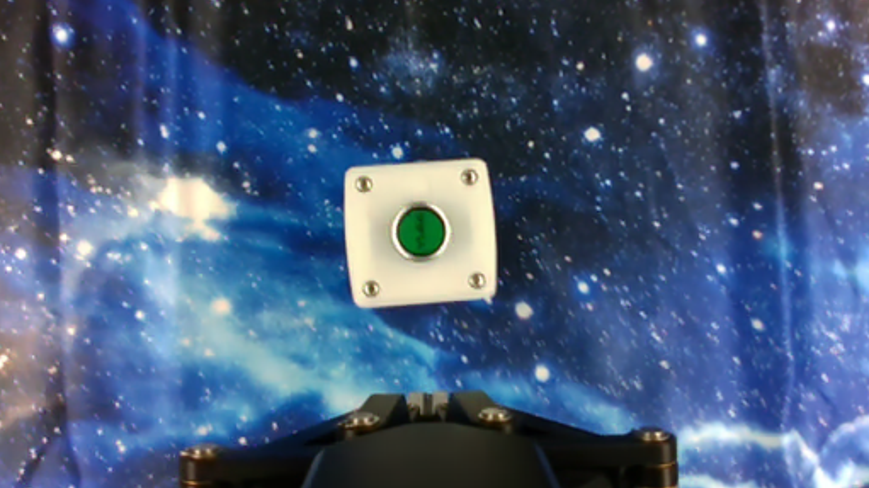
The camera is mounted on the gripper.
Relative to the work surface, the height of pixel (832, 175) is 0.0 inches.
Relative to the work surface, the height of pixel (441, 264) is 2.8 inches.
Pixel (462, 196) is 2.8 inches above the work surface.
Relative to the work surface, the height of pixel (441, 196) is 2.8 inches.
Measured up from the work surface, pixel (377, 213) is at 2.8 inches.
